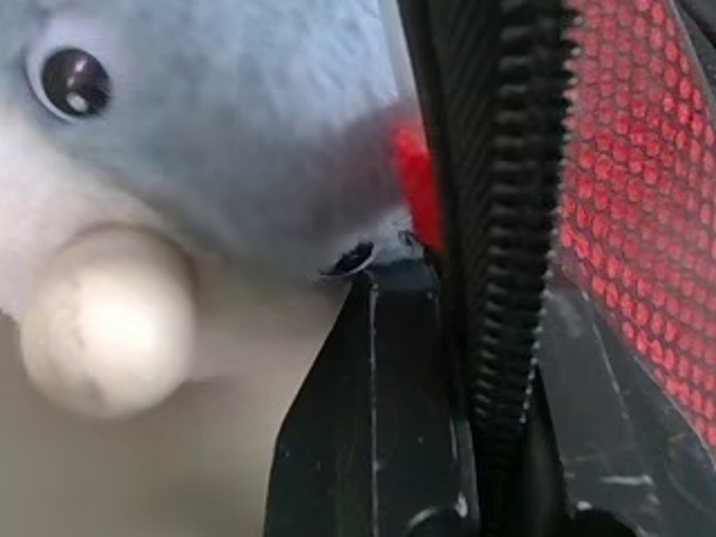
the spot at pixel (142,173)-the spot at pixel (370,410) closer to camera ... the spot at pixel (370,410)
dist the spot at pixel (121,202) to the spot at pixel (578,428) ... 0.054 meters
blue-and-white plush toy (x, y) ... (135,43)
